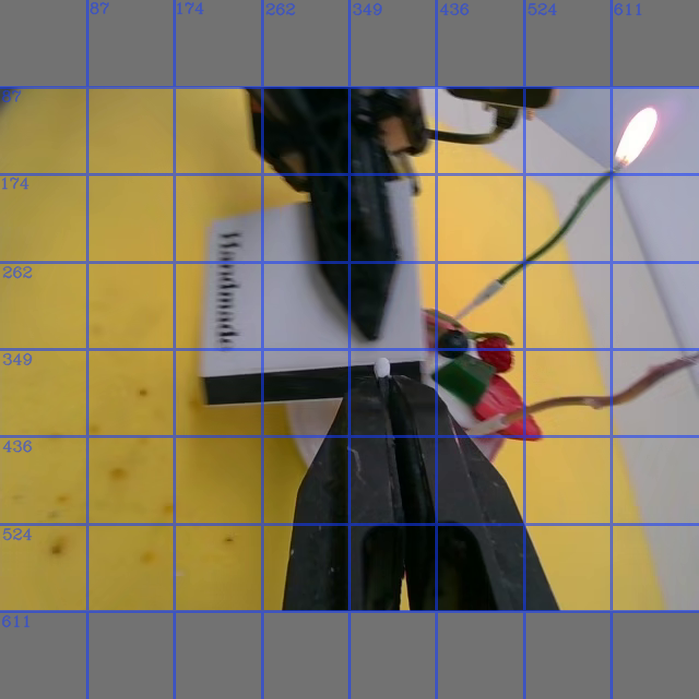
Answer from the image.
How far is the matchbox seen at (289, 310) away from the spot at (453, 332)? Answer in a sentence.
I get 8.6 cm.
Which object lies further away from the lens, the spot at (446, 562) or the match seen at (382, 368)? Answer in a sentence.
I'd go with the match seen at (382, 368).
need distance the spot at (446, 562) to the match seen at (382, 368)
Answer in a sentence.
The distance is about 6.1 cm.
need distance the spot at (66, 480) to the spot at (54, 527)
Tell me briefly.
Looks like 1.8 cm.
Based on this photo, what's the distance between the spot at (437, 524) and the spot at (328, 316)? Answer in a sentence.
That's roughly 10.8 cm.
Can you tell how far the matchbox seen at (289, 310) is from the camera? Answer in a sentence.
The depth is 16.3 cm.
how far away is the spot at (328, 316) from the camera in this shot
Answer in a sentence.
The spot at (328, 316) sits about 15.8 cm away.
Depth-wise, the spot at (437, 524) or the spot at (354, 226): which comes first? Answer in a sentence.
The spot at (437, 524) is in front.
